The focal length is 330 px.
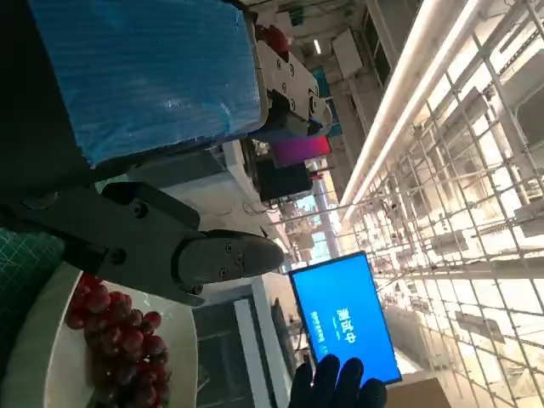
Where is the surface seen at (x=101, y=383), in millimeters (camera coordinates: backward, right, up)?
(-289, -148, -156)

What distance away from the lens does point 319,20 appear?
490.2 cm

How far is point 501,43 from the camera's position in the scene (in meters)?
2.859

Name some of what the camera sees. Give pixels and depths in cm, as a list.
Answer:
- grapes (114, 336): 29.4 cm

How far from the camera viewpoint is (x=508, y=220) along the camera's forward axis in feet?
10.415

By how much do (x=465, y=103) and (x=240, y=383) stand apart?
138.05 inches

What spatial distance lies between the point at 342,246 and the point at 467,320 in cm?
204.8

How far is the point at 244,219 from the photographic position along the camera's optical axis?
2672mm

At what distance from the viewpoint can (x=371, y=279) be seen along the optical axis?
4.687 ft

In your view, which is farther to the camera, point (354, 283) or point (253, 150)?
point (253, 150)

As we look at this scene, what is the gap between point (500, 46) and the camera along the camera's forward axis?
9.435 ft

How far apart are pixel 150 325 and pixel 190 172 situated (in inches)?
63.39

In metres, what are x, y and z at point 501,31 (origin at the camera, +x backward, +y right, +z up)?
(-2.733, 1.912, 1.450)

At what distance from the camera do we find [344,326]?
1.406 metres

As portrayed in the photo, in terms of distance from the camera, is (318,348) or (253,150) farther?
(253,150)

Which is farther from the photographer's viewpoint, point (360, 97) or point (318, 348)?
point (360, 97)

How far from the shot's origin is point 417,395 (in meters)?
2.139

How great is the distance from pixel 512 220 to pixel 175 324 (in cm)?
372.7
